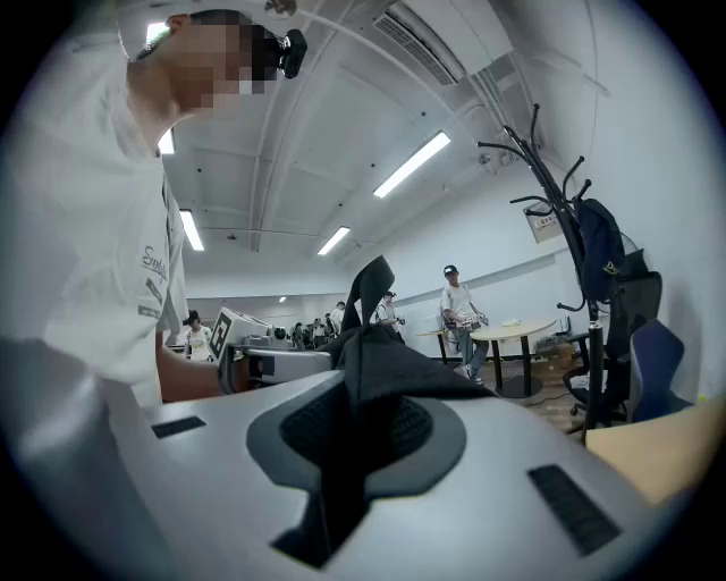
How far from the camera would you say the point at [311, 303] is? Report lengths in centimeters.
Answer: 526.1 centimeters
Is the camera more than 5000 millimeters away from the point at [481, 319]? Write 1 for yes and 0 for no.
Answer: 0
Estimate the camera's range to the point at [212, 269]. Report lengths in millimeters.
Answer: 3499 millimeters
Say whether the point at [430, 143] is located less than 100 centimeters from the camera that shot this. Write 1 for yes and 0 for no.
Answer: 0
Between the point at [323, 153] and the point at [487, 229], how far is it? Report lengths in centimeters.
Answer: 275.6 centimeters
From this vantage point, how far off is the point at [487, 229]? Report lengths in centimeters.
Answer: 235.0 centimeters
